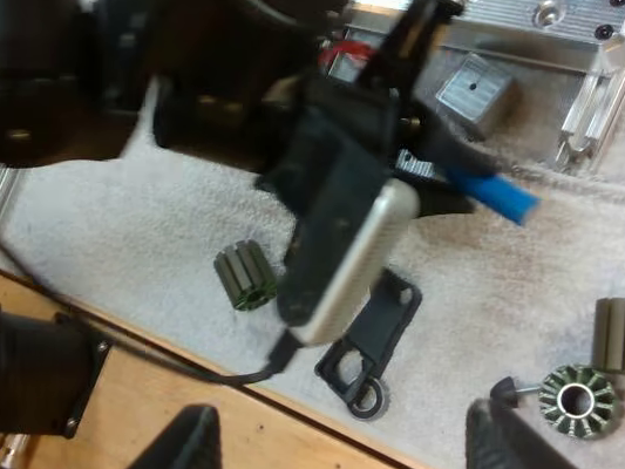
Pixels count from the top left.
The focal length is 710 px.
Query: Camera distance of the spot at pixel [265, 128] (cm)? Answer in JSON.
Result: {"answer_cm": 33.1}
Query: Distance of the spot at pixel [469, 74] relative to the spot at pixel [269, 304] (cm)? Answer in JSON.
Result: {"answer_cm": 22.7}
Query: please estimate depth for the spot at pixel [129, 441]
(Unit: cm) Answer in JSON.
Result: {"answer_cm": 59.2}
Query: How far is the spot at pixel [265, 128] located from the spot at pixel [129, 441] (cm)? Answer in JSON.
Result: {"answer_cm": 36.7}
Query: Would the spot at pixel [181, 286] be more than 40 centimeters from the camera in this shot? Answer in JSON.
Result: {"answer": true}
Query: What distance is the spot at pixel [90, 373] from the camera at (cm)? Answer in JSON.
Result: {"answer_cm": 62.8}
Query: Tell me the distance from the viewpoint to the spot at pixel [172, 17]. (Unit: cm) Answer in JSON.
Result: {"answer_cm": 26.2}
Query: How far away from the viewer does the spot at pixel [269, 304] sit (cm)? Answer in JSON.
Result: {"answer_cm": 56.0}
